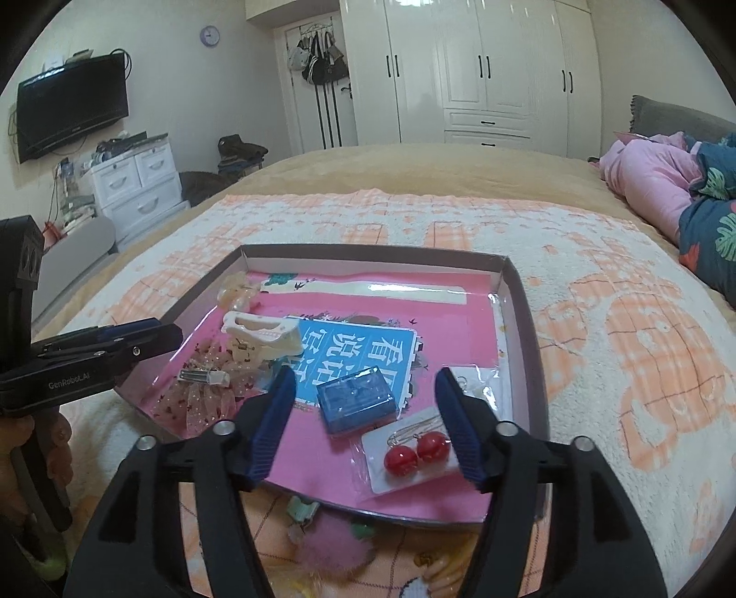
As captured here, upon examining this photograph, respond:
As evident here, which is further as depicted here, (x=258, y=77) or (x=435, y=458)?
(x=258, y=77)

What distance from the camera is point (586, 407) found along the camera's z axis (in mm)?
140

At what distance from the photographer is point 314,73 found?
2.274 meters

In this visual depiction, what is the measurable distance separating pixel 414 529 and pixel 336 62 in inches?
131.93

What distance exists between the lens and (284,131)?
276.0 centimetres

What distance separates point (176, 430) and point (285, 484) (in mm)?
90

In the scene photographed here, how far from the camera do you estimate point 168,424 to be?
154 millimetres

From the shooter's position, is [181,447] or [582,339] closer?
[181,447]

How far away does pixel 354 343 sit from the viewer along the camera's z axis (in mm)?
218

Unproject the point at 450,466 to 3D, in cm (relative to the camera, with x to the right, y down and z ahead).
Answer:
(4.2, 8.1, 11.9)

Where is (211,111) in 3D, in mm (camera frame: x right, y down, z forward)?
(-1270, -1576, 1674)

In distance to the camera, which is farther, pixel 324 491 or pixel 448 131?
pixel 448 131

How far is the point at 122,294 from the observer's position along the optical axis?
0.332 m

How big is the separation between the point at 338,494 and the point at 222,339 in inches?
6.48

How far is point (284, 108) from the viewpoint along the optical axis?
2650 mm

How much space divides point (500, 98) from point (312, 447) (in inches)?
105.75

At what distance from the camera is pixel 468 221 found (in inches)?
14.89

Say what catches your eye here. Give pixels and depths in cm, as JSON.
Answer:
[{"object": "shallow tray", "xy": [522, 322], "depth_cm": 18.3}]
